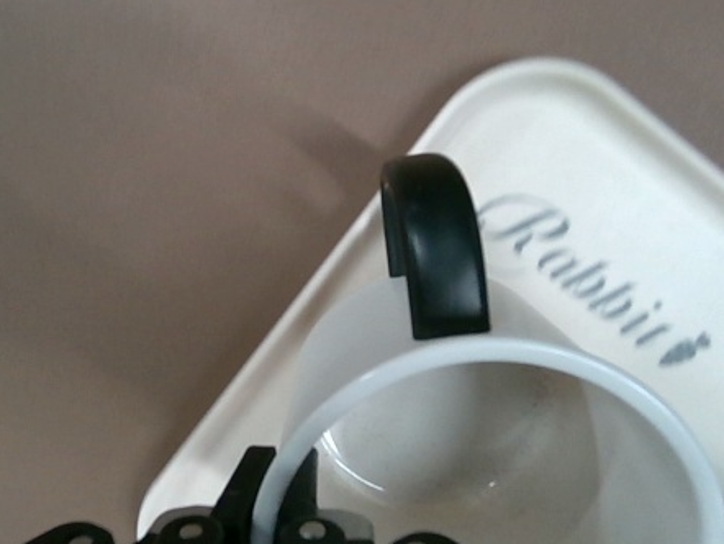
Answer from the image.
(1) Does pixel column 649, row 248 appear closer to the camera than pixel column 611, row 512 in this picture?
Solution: Nope.
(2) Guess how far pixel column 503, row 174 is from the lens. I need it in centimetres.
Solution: 20 cm.
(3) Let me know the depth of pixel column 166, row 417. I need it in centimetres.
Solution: 22 cm.
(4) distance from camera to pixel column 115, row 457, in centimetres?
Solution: 22 cm.
